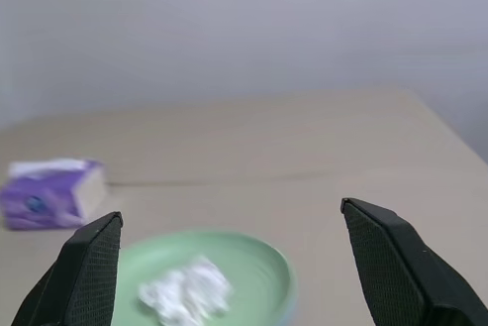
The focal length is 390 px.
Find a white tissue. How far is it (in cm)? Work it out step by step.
Pixel: (191, 293)
Edges: (160, 321), (231, 287)
Size in the image = √((231 − 160)² + (321 − 287)²) = 79 px
Real size ≈ 6.5 cm
Distance from the camera = focal length × real size ÷ size in the image = 390 × 6.5 ÷ 79 = 32.1 cm
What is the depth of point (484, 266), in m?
0.379
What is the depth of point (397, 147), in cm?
67.4
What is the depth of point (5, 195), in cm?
52.4
